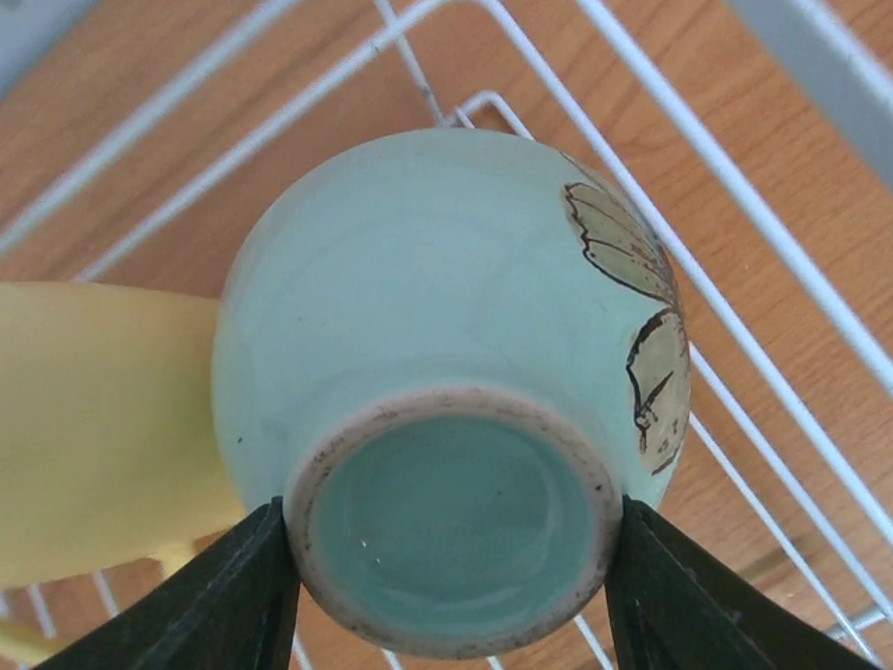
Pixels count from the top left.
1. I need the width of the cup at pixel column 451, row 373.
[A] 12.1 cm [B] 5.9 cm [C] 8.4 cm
[C] 8.4 cm
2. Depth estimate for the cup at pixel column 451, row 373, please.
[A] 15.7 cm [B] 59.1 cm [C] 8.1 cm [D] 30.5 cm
[C] 8.1 cm
